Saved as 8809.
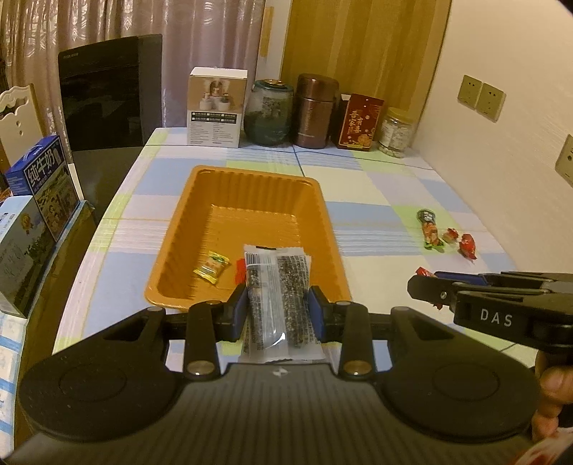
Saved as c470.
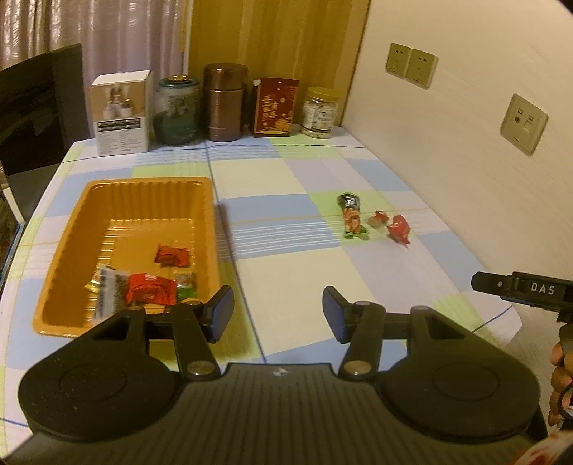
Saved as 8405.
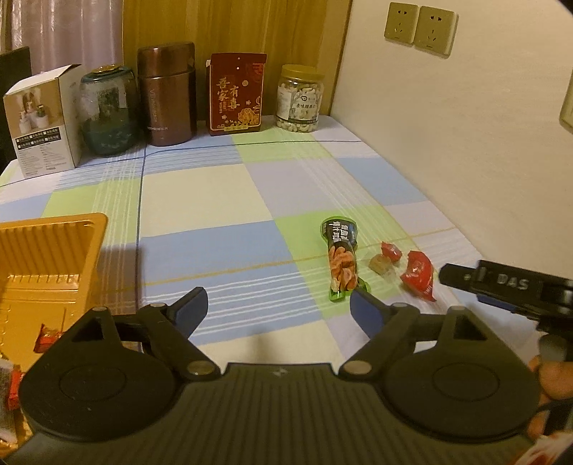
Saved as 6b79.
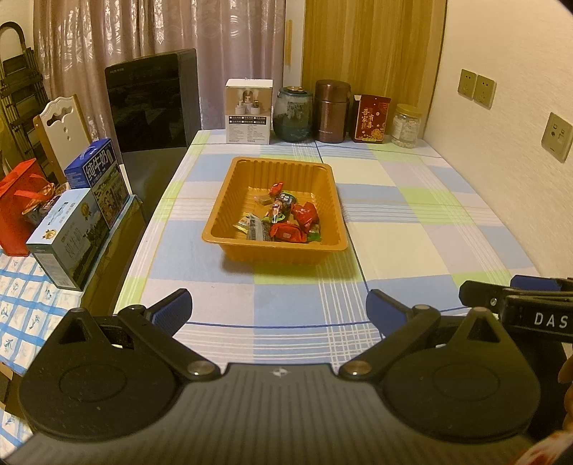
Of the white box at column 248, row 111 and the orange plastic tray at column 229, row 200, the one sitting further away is the white box.
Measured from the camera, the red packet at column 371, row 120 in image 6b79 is 771 millimeters away.
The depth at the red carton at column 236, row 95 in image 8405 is 459 millimeters.
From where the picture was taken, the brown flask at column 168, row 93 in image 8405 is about 402 millimeters away.
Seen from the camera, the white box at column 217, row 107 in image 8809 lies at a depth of 564 millimeters.
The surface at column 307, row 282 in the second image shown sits 362 millimeters from the camera.
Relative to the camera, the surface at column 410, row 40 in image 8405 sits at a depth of 362 millimeters.
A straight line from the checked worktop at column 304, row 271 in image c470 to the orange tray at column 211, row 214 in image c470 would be 151 millimeters long.
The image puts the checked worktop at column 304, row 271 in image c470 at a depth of 375 millimeters.
